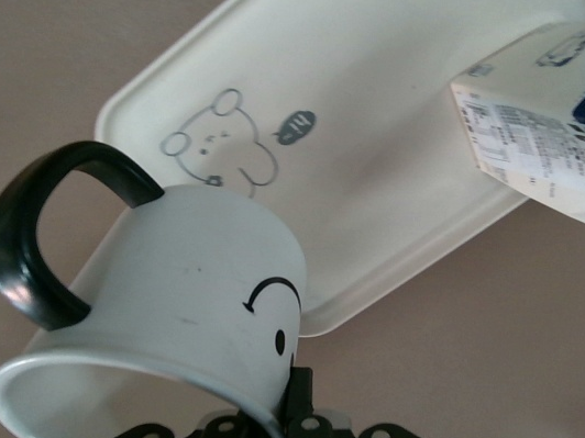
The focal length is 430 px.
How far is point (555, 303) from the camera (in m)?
0.37
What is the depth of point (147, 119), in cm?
25.5
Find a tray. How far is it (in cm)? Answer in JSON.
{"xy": [302, 100], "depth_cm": 26.4}
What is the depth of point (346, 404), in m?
0.39
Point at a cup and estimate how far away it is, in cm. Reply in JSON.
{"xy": [173, 329], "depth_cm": 11.3}
